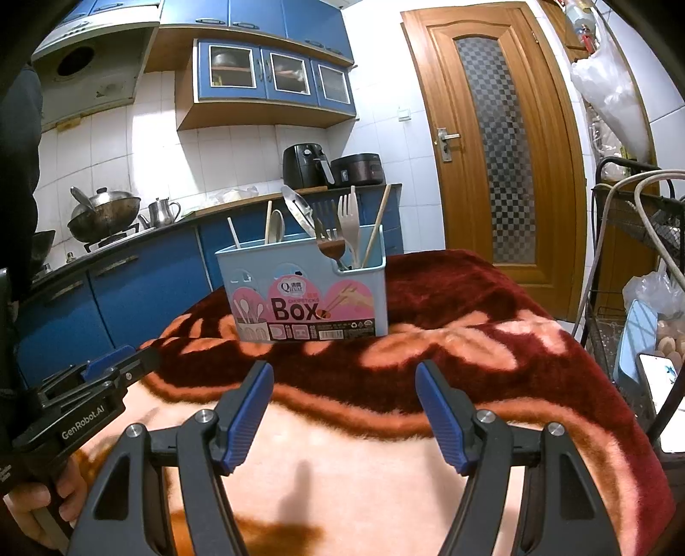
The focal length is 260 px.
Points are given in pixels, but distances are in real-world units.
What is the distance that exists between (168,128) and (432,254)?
135.3cm

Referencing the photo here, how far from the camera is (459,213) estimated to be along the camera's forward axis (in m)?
1.19

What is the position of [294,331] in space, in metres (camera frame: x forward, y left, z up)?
(0.287, 0.054, -0.039)

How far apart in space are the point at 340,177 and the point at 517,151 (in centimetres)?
101.9

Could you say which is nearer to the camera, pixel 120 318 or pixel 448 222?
pixel 120 318

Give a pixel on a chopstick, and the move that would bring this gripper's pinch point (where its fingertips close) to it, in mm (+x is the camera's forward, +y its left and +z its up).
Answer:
[376, 225], offset (155, -37, 116)

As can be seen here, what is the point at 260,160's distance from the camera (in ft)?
4.40

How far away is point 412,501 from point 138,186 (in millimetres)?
1386

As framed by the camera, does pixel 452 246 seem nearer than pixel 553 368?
No

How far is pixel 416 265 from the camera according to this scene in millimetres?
473

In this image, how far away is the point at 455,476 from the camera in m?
0.11

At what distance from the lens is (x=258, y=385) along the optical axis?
9.7 cm

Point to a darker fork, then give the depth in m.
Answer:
[327, 240], 0.229 m

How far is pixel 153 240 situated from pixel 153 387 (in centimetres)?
57.1

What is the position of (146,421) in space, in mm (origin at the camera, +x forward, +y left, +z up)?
(175, 186, -118)

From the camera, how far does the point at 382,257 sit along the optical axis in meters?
0.28

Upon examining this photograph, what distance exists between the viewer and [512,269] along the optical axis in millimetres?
1179

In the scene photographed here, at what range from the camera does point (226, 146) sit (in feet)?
3.83

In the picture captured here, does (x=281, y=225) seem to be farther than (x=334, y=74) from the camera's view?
No
